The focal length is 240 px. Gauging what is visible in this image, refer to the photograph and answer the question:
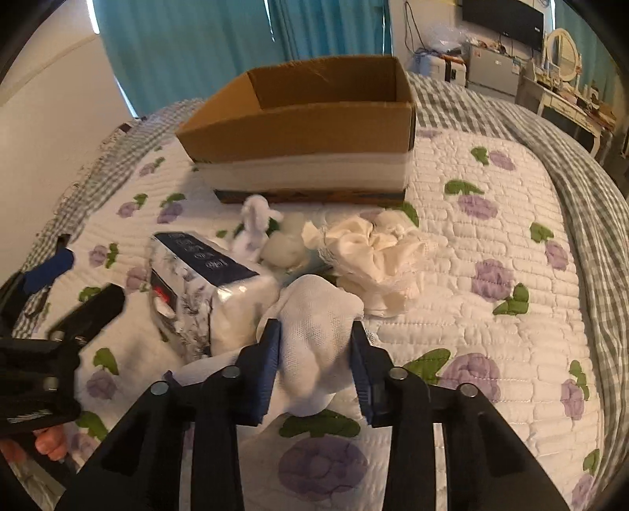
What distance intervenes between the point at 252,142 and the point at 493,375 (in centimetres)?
25.4

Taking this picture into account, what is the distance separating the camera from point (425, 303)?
0.17 meters

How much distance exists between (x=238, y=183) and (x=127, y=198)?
11.70 inches

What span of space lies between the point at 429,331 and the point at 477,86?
181.4 cm

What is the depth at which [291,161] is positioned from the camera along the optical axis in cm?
19.6

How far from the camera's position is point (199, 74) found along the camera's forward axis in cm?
88.2

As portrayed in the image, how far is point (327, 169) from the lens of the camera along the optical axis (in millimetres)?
199

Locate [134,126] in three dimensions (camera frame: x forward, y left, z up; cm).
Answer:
(58.9, 64.9, 49.6)

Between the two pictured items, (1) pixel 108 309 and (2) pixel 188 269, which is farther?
(2) pixel 188 269

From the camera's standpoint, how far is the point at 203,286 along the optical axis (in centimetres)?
11.8

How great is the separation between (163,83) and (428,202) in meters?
1.23

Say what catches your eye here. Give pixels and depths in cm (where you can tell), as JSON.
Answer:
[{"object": "cream cloth", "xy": [374, 248]}, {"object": "floral tissue pack", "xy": [197, 283], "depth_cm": 12.0}, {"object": "white sock", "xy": [315, 342], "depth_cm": 10.8}, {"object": "open cardboard box", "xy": [311, 126], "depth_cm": 16.3}, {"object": "small white plush", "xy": [256, 228], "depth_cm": 17.6}]

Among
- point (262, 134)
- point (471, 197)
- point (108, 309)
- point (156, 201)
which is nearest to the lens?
point (108, 309)

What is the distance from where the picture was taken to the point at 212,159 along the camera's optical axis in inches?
8.04

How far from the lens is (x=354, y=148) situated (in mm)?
175

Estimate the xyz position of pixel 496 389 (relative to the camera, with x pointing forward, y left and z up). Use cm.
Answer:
(10.6, -11.7, -8.1)

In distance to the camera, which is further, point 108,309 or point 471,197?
point 471,197

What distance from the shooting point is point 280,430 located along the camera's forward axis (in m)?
0.13
